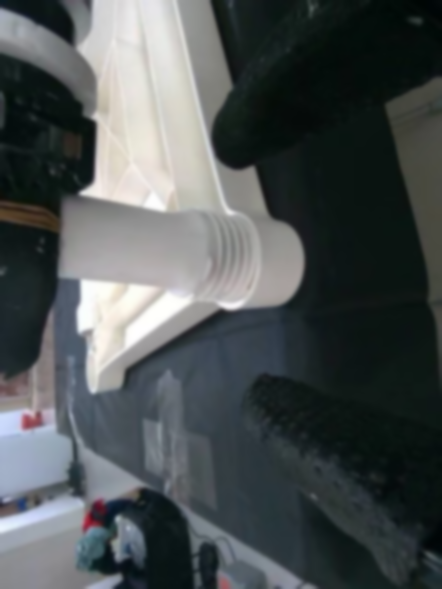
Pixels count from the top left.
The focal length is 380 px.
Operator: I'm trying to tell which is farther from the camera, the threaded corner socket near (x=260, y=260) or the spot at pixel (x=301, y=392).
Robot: the threaded corner socket near (x=260, y=260)
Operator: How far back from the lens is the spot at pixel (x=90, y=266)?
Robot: 16.7 centimeters
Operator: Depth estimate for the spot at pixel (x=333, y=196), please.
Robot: 24.8 centimeters
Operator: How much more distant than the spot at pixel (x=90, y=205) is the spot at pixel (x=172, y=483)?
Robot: 26.0 centimeters
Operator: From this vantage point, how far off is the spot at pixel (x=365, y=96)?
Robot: 7.2 centimeters
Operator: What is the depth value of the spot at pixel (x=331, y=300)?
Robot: 24.6 centimeters
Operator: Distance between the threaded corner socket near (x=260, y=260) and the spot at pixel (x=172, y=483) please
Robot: 32.3 centimeters
